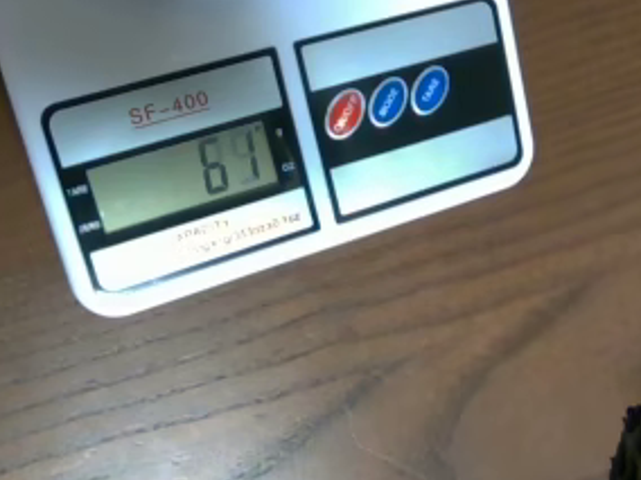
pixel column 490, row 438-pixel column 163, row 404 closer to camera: pixel column 163, row 404
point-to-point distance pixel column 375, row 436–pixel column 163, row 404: 7.2 centimetres
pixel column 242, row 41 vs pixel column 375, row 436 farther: pixel column 375, row 436
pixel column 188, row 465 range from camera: 22.9 centimetres
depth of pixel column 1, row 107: 20.6 centimetres
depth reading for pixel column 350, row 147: 22.1 centimetres
